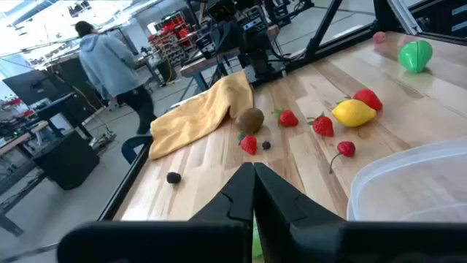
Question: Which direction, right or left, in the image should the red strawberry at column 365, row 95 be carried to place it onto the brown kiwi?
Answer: left

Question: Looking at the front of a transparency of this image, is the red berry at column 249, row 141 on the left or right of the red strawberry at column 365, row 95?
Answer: left

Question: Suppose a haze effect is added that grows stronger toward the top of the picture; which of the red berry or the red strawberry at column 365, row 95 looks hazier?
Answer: the red strawberry

